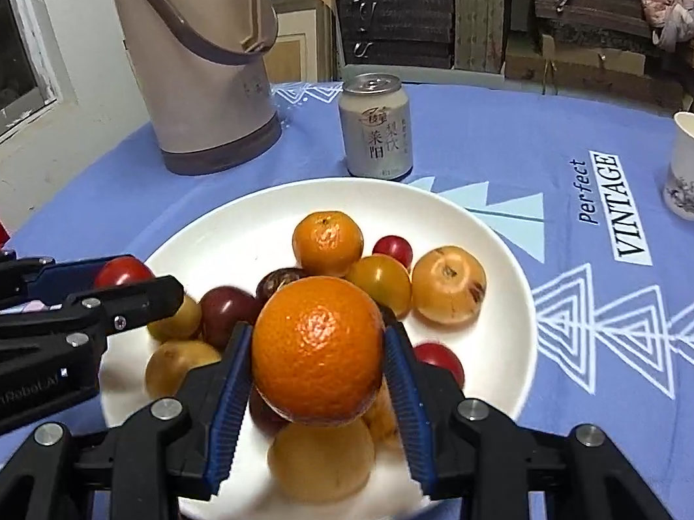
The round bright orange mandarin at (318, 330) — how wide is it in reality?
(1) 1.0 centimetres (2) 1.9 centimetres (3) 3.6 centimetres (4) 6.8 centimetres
3
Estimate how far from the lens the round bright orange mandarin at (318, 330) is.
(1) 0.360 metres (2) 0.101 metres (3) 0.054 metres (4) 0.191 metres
2
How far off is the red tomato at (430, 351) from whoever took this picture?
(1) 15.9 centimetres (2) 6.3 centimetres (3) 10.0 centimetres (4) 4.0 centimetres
1
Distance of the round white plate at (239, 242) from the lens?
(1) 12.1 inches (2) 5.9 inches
1
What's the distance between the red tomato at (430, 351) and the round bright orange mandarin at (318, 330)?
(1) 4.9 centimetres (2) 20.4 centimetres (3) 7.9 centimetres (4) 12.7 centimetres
3
